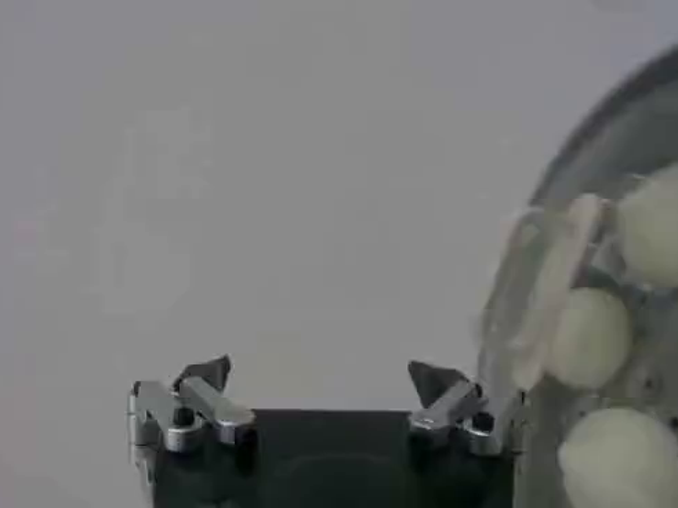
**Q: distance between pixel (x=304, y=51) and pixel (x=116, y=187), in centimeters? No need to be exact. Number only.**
31

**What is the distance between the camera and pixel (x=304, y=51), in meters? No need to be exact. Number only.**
0.58

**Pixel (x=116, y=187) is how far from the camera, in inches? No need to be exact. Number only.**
24

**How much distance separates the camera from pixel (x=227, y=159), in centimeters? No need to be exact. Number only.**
60

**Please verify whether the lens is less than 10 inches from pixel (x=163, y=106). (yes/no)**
no

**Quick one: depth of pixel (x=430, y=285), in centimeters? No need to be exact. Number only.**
61

